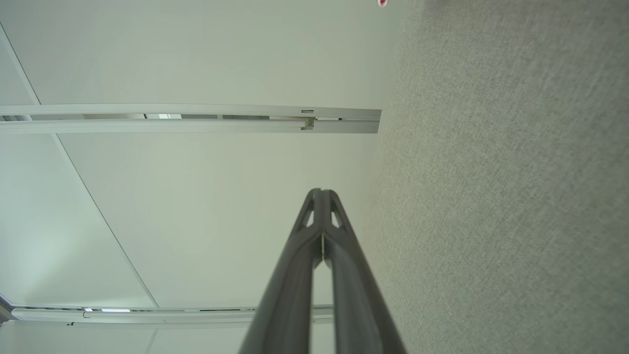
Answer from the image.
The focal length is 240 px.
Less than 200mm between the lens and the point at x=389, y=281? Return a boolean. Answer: False
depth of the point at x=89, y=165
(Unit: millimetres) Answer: I'd estimate 712mm.
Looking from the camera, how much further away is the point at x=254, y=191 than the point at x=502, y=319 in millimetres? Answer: by 640mm
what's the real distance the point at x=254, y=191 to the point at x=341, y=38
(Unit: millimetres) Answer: approx 511mm
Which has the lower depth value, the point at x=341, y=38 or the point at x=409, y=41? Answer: The point at x=409, y=41, by the look of it.
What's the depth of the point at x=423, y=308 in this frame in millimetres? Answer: 250mm or so.
